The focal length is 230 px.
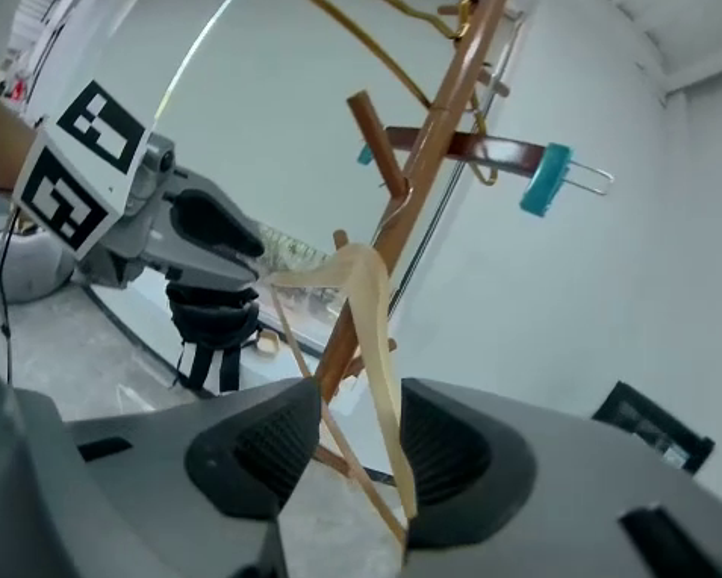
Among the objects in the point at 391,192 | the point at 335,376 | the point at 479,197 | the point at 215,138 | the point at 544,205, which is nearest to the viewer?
the point at 544,205

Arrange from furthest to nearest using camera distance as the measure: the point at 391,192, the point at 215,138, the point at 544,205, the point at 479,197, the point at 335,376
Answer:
the point at 215,138 → the point at 479,197 → the point at 335,376 → the point at 391,192 → the point at 544,205

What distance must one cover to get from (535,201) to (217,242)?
0.28m

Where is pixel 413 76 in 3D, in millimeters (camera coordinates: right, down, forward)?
(244, -945, 763)

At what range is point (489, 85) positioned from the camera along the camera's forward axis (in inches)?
7.66

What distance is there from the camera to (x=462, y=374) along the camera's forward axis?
2.704 feet

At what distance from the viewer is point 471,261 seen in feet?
2.37

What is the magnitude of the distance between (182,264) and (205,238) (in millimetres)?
68

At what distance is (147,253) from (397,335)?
0.77 meters

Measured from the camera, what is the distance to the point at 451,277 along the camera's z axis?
743 mm

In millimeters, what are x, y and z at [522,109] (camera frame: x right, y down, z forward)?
(588, -628, 572)

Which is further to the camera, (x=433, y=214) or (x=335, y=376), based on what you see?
(x=433, y=214)

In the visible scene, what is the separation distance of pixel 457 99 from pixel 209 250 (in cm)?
26.3

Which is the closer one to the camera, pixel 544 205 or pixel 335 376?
pixel 544 205

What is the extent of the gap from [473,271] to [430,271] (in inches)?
5.80

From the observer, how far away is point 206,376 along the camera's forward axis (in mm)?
849

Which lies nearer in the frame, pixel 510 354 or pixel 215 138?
pixel 510 354

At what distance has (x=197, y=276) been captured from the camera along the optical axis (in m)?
0.15

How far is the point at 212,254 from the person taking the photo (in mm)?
159

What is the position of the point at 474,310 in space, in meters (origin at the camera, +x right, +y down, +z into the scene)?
(0.400, 0.081, 0.761)

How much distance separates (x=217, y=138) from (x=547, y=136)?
4.800ft

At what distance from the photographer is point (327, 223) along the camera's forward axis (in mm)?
959

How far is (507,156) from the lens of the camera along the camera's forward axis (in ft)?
0.52
